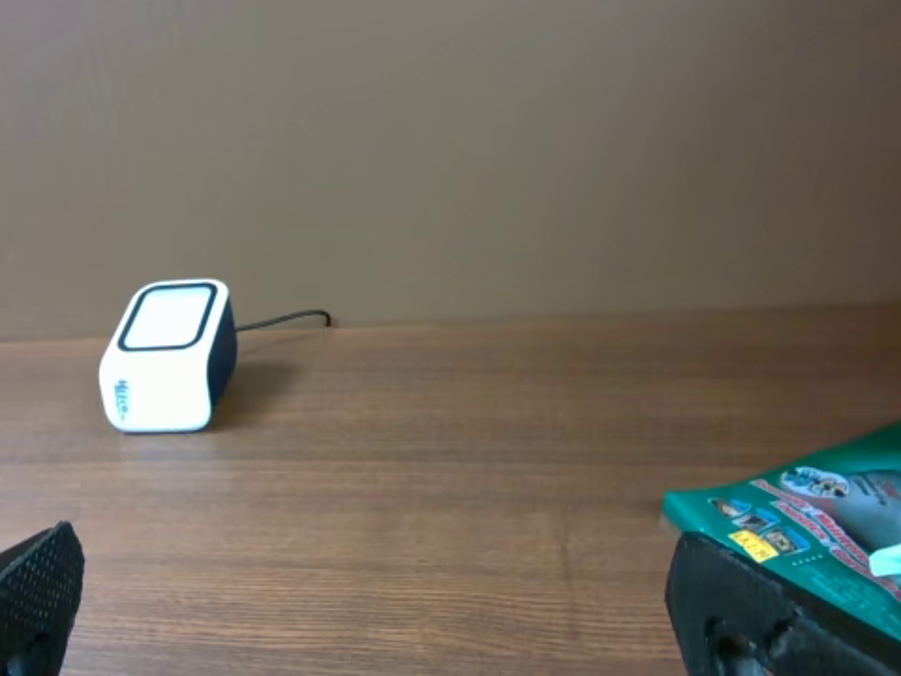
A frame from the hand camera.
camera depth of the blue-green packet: 13.1 in.
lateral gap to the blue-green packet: Right by 9.8 in.
